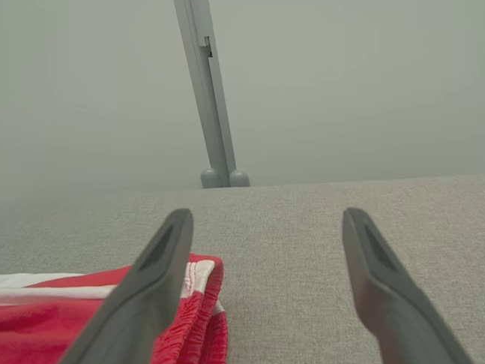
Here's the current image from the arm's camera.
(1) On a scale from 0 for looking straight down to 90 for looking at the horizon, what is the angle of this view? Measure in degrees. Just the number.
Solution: 64
